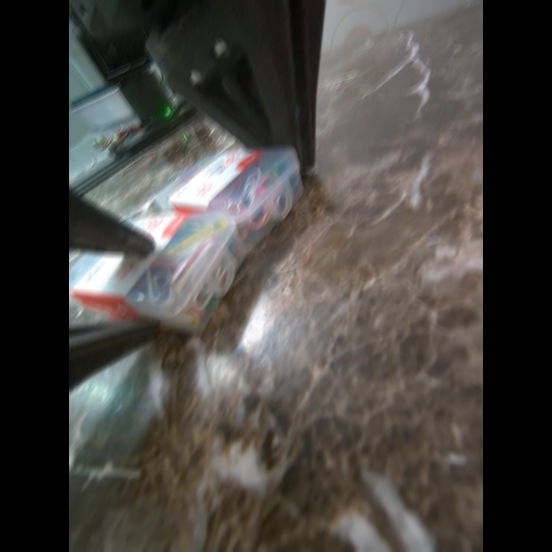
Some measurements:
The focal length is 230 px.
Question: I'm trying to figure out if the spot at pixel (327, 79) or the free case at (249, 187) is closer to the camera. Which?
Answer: the free case at (249, 187)

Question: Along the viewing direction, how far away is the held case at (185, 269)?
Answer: about 0.087m

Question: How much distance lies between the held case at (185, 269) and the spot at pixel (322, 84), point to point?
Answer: about 0.317m

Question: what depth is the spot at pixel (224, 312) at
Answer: about 0.096m

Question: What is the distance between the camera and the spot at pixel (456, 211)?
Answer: about 0.094m

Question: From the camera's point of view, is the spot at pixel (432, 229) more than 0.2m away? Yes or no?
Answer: no

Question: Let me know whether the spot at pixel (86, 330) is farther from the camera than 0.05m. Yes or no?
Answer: yes

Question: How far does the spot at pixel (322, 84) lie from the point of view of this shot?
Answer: about 0.291m

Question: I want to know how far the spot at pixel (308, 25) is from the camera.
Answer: about 0.110m

